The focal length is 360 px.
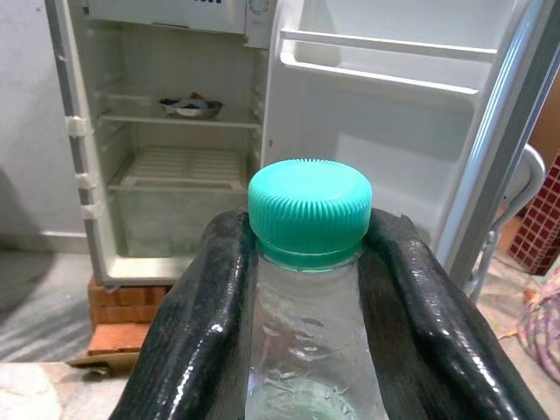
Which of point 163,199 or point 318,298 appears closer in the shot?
point 318,298

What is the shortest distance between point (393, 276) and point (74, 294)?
1.35 m

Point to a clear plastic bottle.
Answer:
(309,350)

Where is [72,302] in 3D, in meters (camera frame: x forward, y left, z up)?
(1.150, 0.678, -0.313)

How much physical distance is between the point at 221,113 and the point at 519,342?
1.27 metres

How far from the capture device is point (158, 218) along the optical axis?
0.96 m

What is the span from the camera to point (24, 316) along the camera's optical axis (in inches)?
42.62

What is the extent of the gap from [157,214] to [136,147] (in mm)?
272

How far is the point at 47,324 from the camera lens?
3.495ft

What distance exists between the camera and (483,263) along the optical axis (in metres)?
0.86

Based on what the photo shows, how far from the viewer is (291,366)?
10.5cm

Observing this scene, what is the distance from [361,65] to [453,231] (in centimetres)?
29.3

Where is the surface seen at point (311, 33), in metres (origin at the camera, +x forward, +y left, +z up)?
(0.563, -0.055, 0.281)

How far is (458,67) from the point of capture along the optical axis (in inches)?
18.20

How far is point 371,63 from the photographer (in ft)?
1.73

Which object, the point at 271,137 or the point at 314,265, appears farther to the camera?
the point at 271,137

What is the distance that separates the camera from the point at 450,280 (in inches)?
2.62

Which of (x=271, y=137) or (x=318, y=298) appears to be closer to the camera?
(x=318, y=298)
